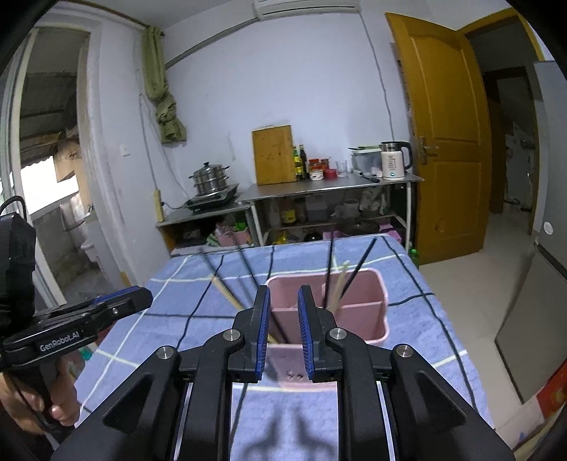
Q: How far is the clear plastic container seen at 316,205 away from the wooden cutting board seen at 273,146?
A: Approximately 54 cm.
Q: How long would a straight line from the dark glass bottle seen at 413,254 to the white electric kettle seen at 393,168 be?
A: Approximately 60 cm.
